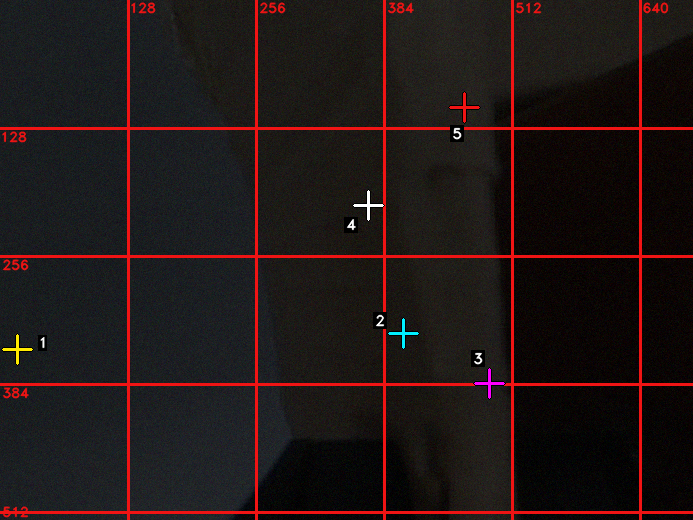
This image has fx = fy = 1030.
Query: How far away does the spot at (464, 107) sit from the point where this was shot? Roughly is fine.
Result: ~3 inches
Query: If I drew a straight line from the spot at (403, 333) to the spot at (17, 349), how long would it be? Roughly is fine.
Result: ~42 inches
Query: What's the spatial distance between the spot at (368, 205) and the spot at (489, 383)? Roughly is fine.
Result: ~1 inch
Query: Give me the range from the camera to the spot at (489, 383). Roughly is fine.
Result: ~3 inches
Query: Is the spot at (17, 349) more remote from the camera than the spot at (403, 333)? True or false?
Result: true
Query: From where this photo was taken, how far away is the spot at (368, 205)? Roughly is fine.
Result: ~4 inches
